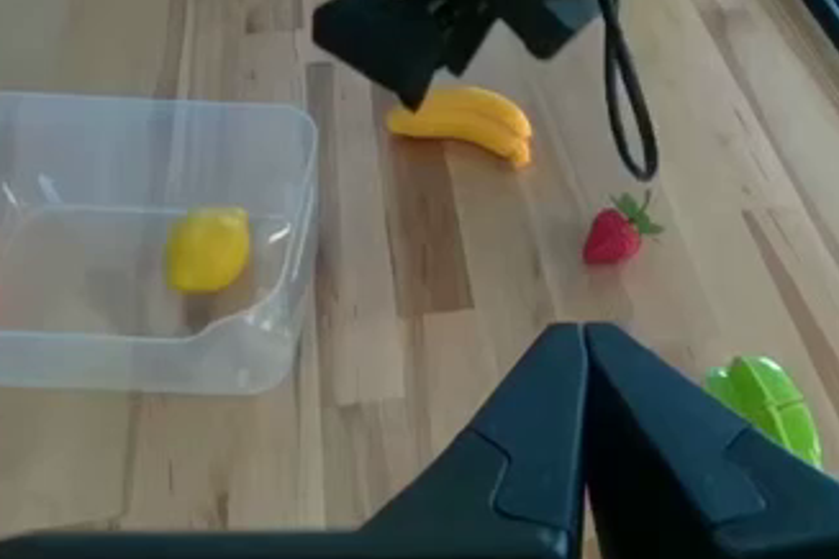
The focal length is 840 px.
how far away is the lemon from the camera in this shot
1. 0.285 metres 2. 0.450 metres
2. 0.450 metres

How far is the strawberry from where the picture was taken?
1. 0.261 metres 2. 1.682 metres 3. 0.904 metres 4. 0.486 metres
4. 0.486 metres

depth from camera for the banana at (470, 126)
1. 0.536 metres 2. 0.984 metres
1. 0.536 metres

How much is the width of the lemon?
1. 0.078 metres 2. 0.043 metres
2. 0.043 metres

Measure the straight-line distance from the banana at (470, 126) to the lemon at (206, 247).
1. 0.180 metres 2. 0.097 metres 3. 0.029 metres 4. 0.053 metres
1. 0.180 metres

